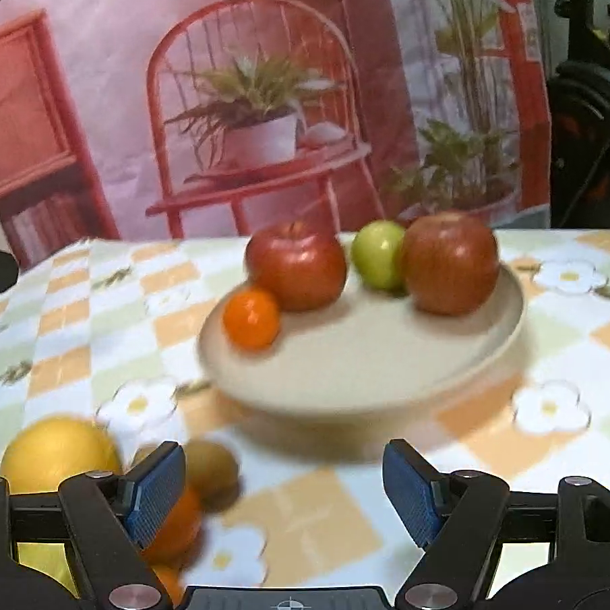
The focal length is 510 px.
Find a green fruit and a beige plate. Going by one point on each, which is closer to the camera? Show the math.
Green fruit: at (376, 245), depth ≈ 32.4 cm
Beige plate: at (358, 358), depth ≈ 28.4 cm
Depths: 28.4 < 32.4
Closer to the camera: beige plate
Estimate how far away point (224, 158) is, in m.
0.900
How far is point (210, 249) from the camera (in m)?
0.522
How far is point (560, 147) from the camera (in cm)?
111.2
